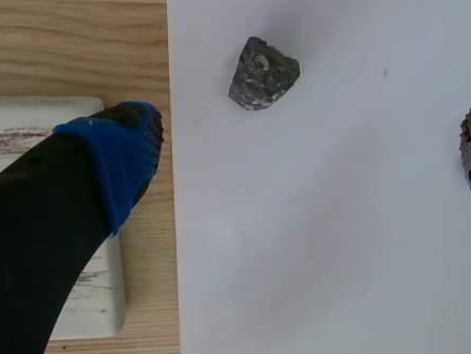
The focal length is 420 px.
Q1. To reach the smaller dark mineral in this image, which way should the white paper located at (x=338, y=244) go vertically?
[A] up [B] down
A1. [A]

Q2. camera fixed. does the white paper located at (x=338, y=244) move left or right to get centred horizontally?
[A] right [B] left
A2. [B]

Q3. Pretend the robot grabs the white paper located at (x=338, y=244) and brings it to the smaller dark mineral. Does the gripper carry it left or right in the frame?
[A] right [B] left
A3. [B]

